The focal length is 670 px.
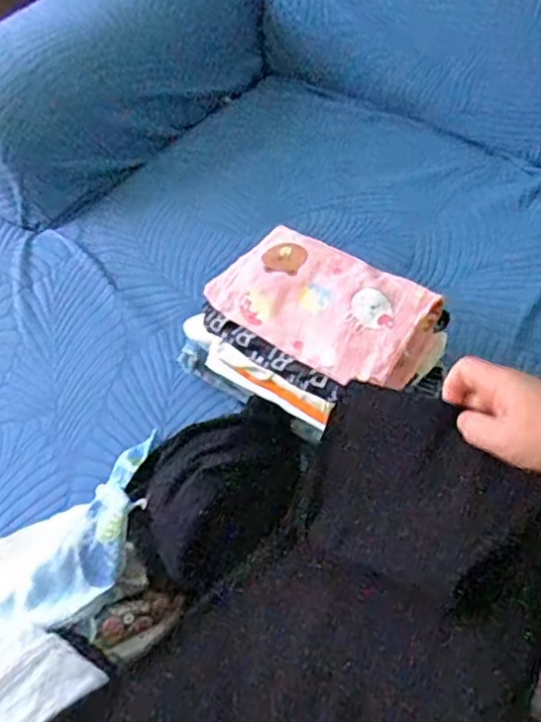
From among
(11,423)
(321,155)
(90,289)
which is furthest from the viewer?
(321,155)

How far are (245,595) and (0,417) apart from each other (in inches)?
18.45

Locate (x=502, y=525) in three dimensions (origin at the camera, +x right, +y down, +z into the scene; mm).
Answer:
(166, 116, 473)

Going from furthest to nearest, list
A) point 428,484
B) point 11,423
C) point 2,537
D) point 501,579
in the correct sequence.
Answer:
point 11,423 > point 2,537 > point 428,484 > point 501,579

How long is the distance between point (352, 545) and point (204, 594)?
0.131 metres

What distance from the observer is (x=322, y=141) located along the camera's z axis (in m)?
1.082

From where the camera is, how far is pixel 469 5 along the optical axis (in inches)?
39.80

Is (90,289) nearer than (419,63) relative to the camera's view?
Yes

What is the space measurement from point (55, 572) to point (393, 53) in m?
0.983

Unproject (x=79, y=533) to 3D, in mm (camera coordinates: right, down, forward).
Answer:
(-181, 163, 670)

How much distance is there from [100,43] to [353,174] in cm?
50.5

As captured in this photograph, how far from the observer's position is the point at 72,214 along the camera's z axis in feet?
3.415

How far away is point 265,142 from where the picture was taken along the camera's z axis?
1.116 metres

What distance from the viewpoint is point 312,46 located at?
3.883 ft

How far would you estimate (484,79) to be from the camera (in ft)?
3.438

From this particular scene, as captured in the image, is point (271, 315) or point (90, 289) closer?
point (271, 315)

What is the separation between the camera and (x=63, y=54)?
1.093 m

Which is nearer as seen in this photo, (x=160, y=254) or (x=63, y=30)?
(x=160, y=254)

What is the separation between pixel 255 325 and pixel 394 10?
0.733m

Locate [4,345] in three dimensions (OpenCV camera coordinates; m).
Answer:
(-0.359, -0.023, 0.937)

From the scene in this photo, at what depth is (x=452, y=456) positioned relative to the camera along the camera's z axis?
50.8 centimetres

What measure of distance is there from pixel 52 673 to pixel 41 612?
0.434 feet

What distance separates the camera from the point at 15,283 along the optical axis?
986mm
